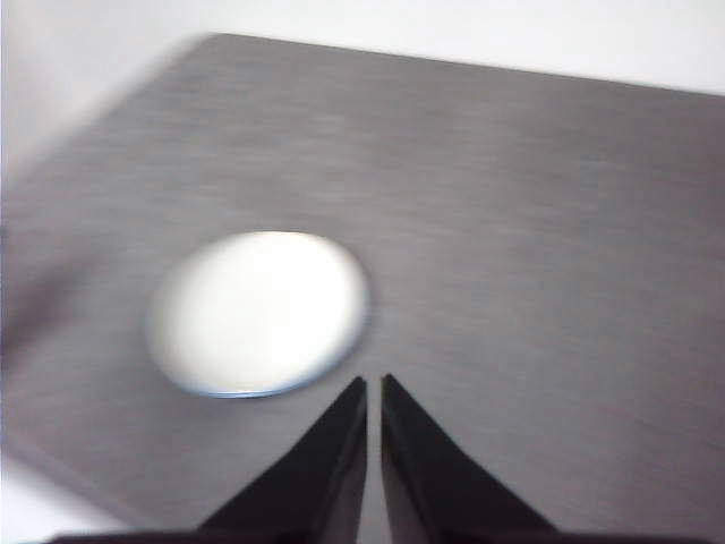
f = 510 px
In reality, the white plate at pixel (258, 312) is twenty-six centimetres wide.
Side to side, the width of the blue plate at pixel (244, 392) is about twenty-six centimetres.
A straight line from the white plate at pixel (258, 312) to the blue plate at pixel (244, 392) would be ten centimetres long.
